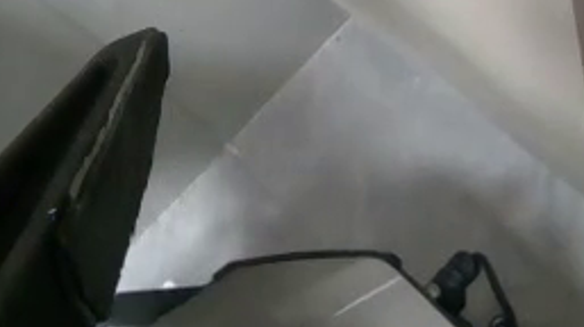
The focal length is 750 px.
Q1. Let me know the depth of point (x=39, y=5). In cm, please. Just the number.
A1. 69.8

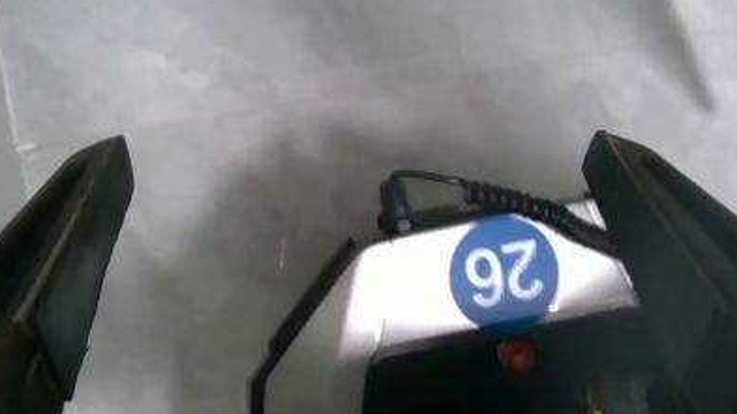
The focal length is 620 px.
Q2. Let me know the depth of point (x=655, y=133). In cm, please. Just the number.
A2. 81.8

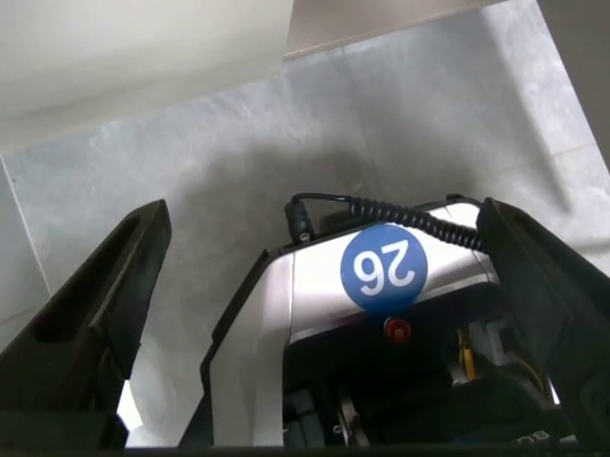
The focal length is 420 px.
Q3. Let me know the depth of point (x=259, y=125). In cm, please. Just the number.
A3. 64.4

